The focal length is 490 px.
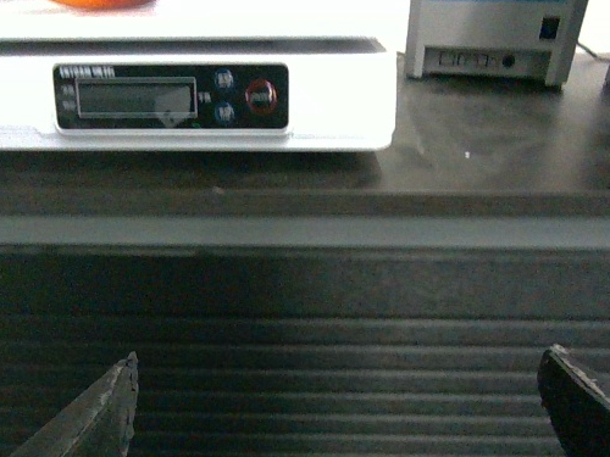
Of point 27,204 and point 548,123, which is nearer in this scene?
point 27,204

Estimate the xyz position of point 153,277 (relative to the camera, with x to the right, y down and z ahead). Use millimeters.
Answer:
(-98, 32, 311)

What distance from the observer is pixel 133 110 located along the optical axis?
0.282m

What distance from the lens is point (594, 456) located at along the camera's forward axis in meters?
0.082

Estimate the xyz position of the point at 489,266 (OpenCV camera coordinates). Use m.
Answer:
(0.115, 0.024, 0.311)

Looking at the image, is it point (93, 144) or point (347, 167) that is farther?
point (347, 167)

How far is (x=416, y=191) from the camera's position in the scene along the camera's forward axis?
29.2 centimetres

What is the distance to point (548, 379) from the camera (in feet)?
0.312

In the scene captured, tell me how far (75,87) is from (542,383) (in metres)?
0.278

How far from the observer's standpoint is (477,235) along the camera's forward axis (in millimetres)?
303

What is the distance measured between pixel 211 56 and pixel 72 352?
0.223 meters

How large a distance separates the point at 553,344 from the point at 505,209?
0.109 m

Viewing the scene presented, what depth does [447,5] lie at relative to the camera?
0.554 m

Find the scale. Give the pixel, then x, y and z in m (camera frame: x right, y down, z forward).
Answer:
(132,68), at (-0.097, -0.089, 0.277)

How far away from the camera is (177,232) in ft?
0.982

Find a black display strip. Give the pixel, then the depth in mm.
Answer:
(170,96), 280 mm

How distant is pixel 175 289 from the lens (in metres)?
0.315

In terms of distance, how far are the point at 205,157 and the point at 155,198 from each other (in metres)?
0.053

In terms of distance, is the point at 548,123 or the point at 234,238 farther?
the point at 548,123
